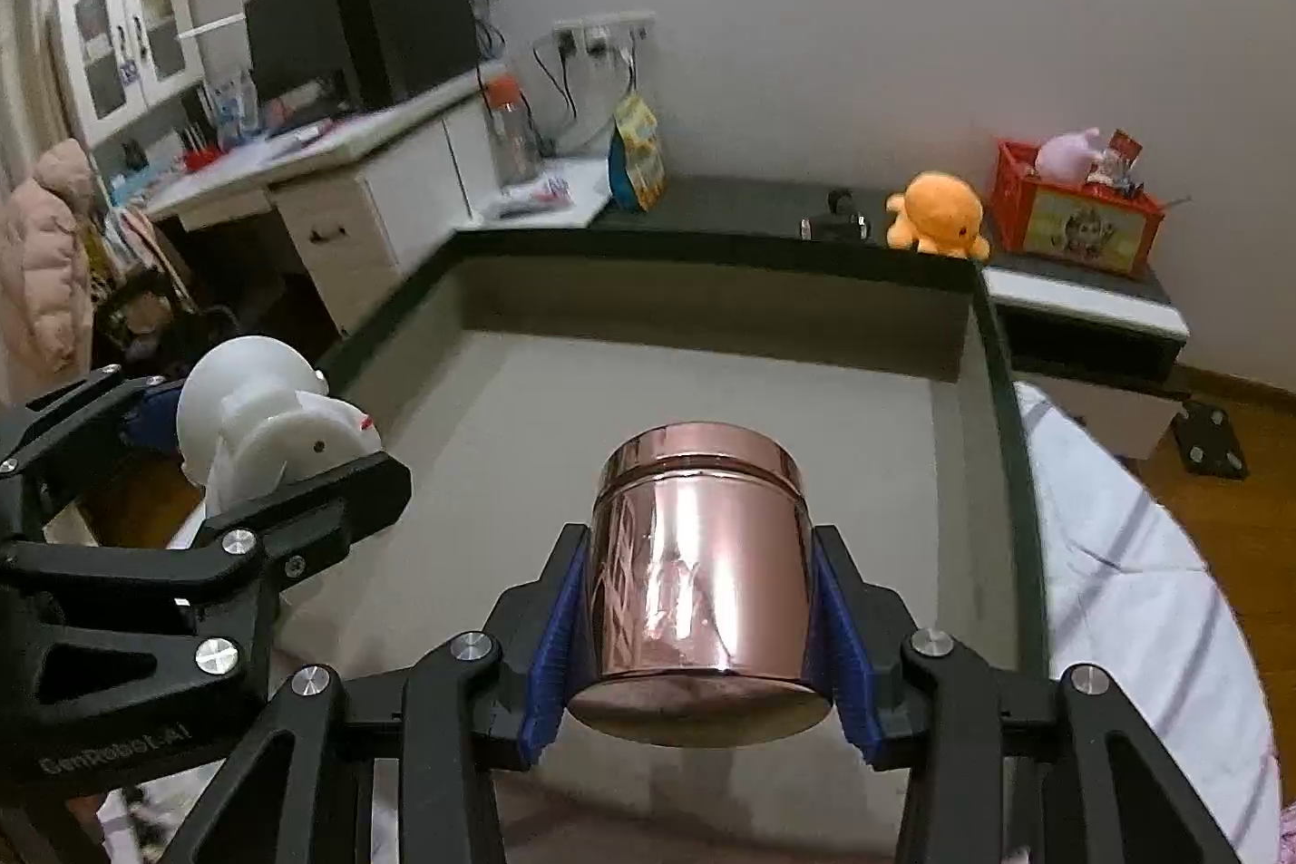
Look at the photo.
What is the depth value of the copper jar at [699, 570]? Roughly 88 mm from the viewpoint.
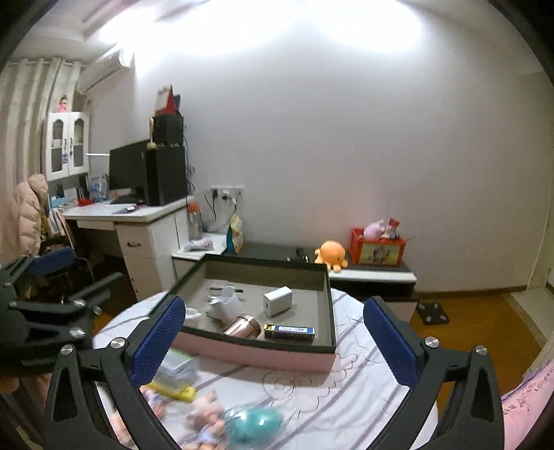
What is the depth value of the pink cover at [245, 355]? Roughly 259 mm from the viewpoint.
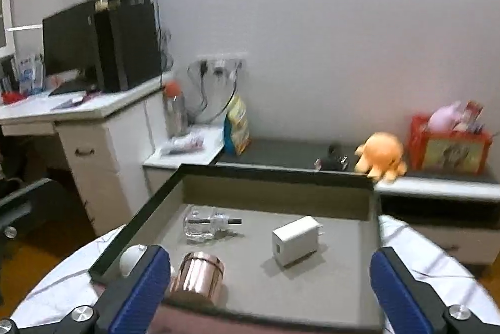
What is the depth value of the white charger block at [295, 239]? Roughly 330 mm from the viewpoint.
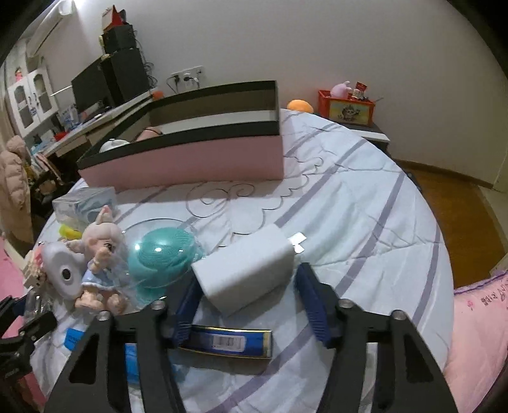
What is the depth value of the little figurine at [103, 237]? Roughly 116 mm from the viewpoint.
